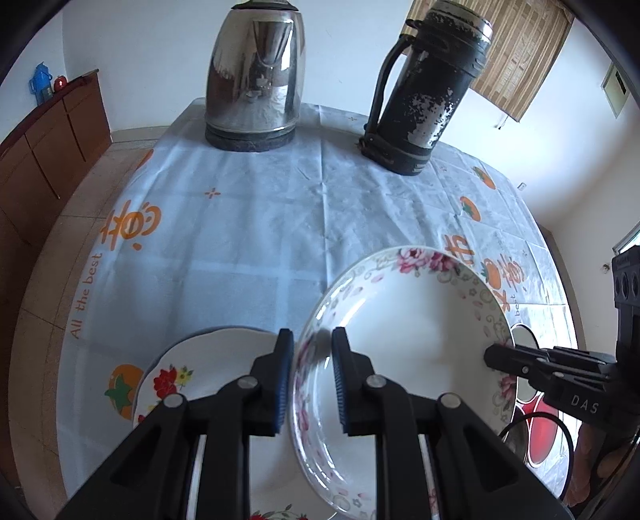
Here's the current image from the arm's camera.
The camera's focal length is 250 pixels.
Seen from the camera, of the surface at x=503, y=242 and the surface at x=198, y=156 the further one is the surface at x=503, y=242.
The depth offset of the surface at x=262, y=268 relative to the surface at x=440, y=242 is -8 cm.
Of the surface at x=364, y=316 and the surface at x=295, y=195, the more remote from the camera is the surface at x=295, y=195.
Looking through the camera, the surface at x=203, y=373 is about 16 cm away.
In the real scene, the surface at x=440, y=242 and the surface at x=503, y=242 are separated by 20 cm, point to point.
